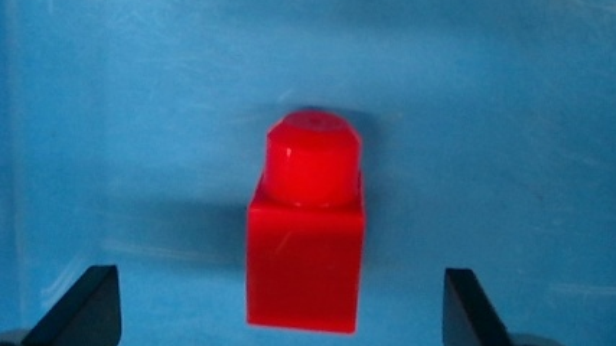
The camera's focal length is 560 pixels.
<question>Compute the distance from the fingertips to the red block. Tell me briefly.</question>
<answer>Looks like 3.2cm.</answer>
